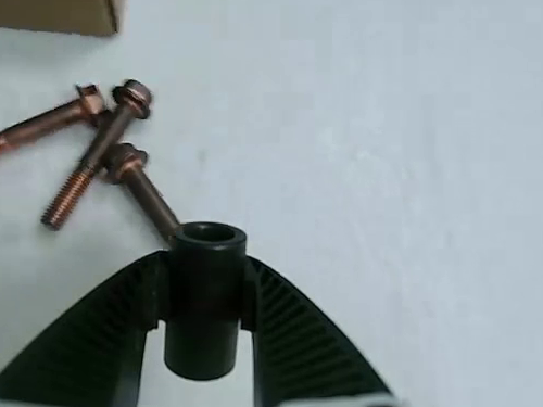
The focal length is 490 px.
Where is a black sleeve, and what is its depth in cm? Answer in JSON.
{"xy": [203, 305], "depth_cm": 12.6}
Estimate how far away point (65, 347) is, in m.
0.095
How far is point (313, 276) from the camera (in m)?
0.202
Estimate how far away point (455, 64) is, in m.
0.251
